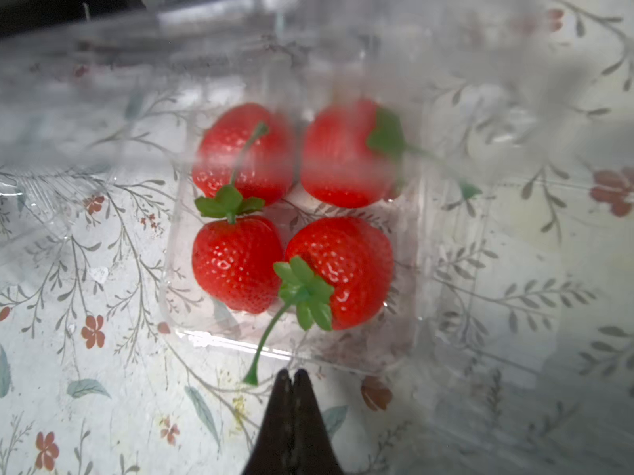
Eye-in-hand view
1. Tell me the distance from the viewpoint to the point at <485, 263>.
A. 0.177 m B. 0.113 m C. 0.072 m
B
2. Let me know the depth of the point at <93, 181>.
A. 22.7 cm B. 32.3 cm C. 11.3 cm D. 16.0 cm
D
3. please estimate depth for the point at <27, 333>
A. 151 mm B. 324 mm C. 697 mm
A
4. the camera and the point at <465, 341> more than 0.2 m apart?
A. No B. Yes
A
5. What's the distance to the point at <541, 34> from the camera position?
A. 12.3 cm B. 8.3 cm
A
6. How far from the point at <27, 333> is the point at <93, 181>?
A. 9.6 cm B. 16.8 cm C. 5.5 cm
A
